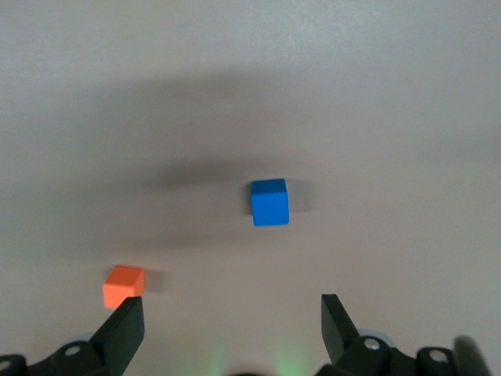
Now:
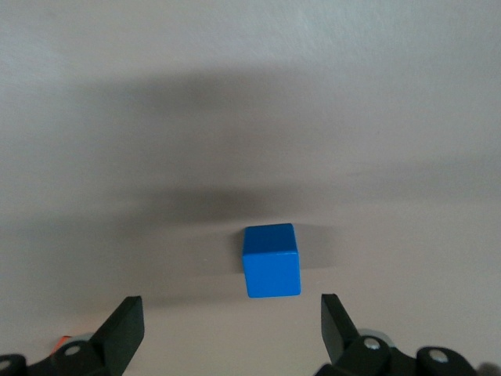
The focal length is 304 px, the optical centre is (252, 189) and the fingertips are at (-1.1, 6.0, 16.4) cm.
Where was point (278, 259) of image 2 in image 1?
[274, 197]
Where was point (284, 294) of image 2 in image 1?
[278, 223]
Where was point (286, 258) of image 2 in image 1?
[279, 197]
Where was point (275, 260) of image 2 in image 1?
[272, 198]
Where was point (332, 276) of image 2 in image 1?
[313, 217]
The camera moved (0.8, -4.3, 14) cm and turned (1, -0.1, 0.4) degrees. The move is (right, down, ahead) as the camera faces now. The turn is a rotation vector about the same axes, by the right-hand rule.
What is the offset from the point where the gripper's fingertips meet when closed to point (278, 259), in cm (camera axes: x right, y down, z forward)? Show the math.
Same point in image 1: (274, 197)
Lens distortion: small
With the camera's turn undone = (274, 197) rotated by (-1, 0.1, -0.4) degrees = (275, 202)
Parallax in y = 202 - 259 = -57 px
Pixels from centre = 202 - 189 = 13 px
Depth = (focal length * move down - pixels from centre * move ahead) / parallax = (304 * (-4.3) - 13 * 14) / (-57) = (-1307.2 - 182) / (-57) = -1489.2 / (-57) = 26.1 cm
Right of the camera = (x - centre x) * depth / focal length = (278 - 252) * 26.1 / 304 = 2.2 cm
Down from the camera = (y - centre y) * depth / focal length = (259 - 189) * 26.1 / 304 = 6.0 cm
From the fingertips = (right, down, depth) - fingertips = (2.2, 6.0, 26.1) - (-1.1, 6.0, 16.4) = (3.3, 0.0, 9.7) cm
Between the fingers? no
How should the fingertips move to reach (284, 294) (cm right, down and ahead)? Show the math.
Same point in image 1: (278, 223)
Lens distortion: small
With the camera's turn undone = (278, 223) rotated by (-1, 0.1, -0.4) degrees = (279, 228)
Parallax in y = 228 - 294 = -66 px
Pixels from centre = 228 - 189 = 39 px
Depth = (focal length * move down - pixels from centre * move ahead) / parallax = (304 * (-4.3) - 39 * 14) / (-66) = (-1307.2 - 546) / (-66) = -1853.2 / (-66) = 28.1 cm
Right of the camera = (x - centre x) * depth / focal length = (284 - 252) * 28.1 / 304 = 3.0 cm
Down from the camera = (y - centre y) * depth / focal length = (294 - 189) * 28.1 / 304 = 9.7 cm
From the fingertips = (right, down, depth) - fingertips = (3.0, 9.7, 28.1) - (-1.1, 6.0, 16.4) = (4.1, 3.7, 11.7) cm
Between the fingers? no
